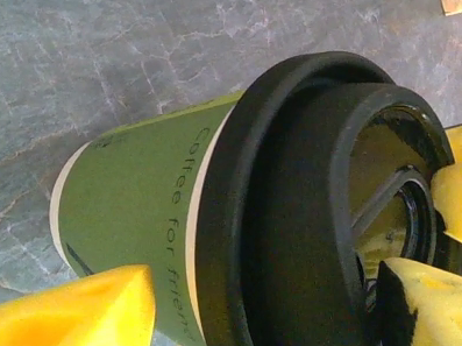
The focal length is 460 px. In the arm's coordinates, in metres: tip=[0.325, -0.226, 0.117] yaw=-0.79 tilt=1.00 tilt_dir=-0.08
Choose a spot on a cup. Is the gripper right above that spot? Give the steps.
Cup: at (148, 207)
Where the gripper would land: (264, 284)
Gap right in the picture ≈ -0.009 m
Gap up in the picture ≈ 0.015 m
Picture right, in the arm's axes = (cos(yaw), sin(yaw)) = (cos(-0.79), sin(-0.79)) = (0.704, -0.710)
Picture up, in the arm's axes = (-sin(yaw), cos(yaw)) = (0.710, 0.704)
Move = gap right × picture right + gap up × picture up = -0.009 × (0.704, -0.710) + 0.015 × (0.710, 0.704) = (0.004, 0.017) m
Target = tip + move = (0.325, -0.226) + (0.004, 0.017) = (0.329, -0.209) m
Length of the move = √(0.004² + 0.017²) = 0.017 m
Lined up (within 0.02 m)? 0.017 < 0.02, so yes
